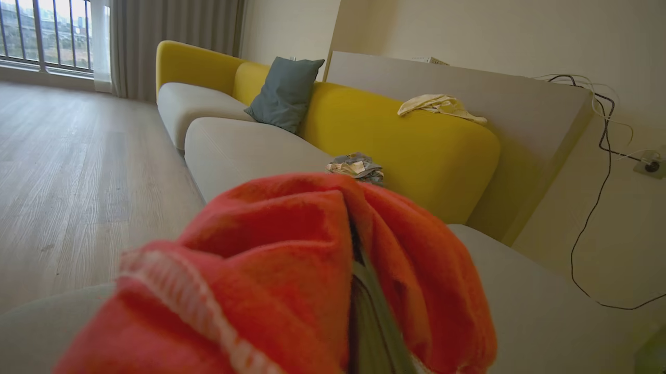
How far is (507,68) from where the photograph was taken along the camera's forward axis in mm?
1128

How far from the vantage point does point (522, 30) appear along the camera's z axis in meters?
1.070

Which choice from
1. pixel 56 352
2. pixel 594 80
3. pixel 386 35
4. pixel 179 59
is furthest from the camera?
pixel 179 59

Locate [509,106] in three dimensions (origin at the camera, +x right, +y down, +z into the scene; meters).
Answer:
(0.646, -0.290, 0.923)

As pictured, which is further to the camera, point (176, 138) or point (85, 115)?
point (85, 115)

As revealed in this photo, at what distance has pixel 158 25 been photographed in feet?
8.243

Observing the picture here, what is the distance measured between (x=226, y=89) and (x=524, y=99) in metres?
2.248

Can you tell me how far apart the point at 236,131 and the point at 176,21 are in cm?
235.6

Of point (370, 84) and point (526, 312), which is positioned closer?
point (526, 312)

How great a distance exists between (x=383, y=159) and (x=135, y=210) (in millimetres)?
1014

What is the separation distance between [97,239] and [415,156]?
111.9cm

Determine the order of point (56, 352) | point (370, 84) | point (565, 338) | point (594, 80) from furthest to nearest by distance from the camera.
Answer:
point (370, 84) > point (594, 80) > point (565, 338) > point (56, 352)

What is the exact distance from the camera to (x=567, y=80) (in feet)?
3.167

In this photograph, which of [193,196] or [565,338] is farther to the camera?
[193,196]

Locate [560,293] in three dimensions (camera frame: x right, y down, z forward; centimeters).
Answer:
(51.1, 24.0, 55.7)

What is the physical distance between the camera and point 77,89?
243.5 cm

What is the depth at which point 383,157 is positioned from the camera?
1.023 meters

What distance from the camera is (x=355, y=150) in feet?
3.740

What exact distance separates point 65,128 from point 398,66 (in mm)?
2038

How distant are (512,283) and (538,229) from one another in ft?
2.359

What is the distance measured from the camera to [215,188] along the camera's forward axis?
840 millimetres

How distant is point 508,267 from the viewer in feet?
1.996

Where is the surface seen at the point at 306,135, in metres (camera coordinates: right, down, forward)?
(-0.142, -0.278, 1.425)
